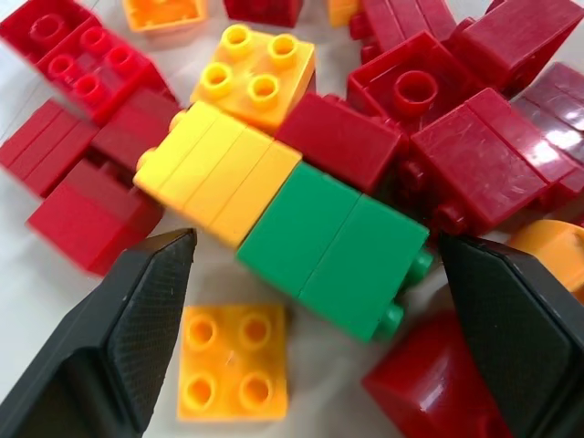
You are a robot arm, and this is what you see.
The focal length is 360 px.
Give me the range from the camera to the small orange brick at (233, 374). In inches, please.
Roughly 3.7 in.
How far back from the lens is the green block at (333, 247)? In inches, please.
3.5 in.
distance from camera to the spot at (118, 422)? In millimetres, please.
I'd say 63 mm.
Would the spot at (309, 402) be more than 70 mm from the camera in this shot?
Yep.
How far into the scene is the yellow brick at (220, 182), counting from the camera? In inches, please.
I'd say 3.9 in.
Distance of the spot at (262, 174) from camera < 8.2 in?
Yep.
